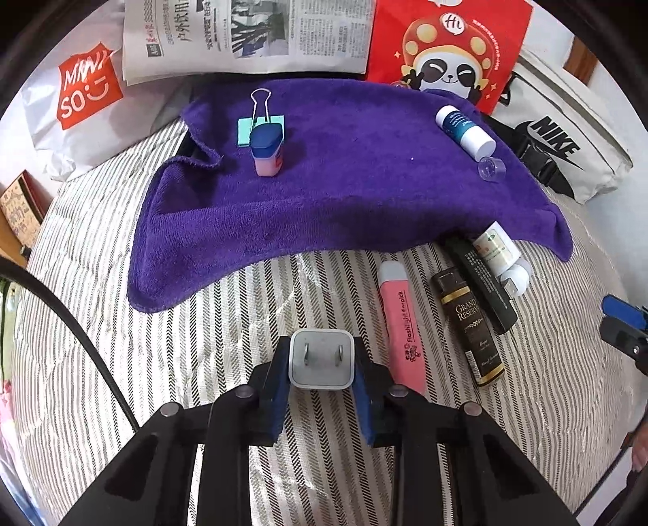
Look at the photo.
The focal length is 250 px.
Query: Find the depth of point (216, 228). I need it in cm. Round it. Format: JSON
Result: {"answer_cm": 12}
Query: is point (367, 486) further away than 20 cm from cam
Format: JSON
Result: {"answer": false}
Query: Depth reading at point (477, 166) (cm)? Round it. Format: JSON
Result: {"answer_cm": 21}
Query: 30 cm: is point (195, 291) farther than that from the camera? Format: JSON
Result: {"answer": false}
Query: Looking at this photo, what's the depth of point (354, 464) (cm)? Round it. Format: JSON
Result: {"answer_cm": 10}
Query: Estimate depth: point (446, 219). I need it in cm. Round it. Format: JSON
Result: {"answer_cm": 14}
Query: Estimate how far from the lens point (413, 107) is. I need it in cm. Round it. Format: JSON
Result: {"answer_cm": 24}
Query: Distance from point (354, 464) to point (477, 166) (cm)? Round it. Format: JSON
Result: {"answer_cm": 29}
